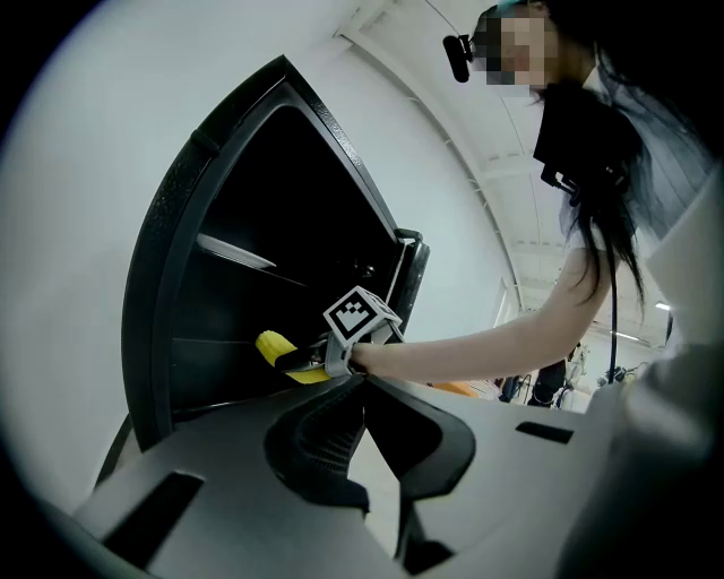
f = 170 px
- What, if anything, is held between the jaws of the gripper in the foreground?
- Nothing visible.
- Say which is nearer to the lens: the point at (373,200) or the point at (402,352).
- the point at (402,352)
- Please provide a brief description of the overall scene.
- A wide-angle view shows the dark jaws of a gripper in the foreground, with a large black, open-fronted compartment beyond them against a pale wall. A person with long dark hair, standing at the right, extends an arm towards the compartment, and a yellow item is visible at the hand. The person wears a device with a patterned marker at the wrist, and a bright ceiling is visible behind.
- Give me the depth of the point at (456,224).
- 160cm
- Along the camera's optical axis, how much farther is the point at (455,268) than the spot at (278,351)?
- 142cm
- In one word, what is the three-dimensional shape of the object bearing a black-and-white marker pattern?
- Cube
